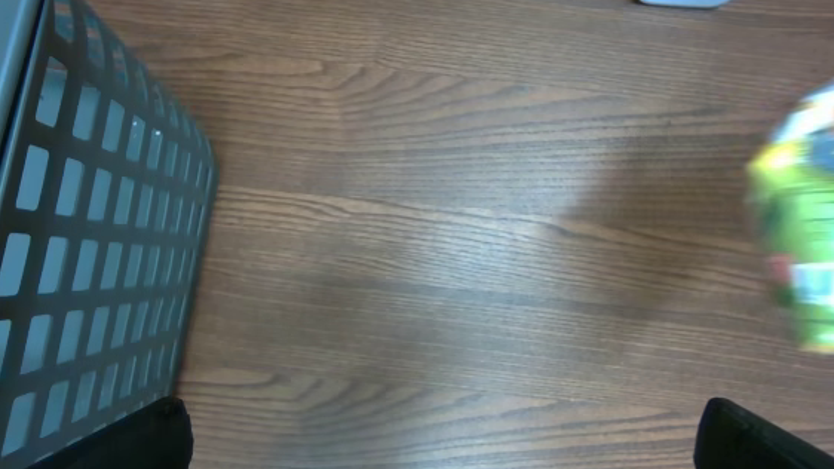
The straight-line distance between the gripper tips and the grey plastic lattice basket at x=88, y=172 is twenty-three centimetres.
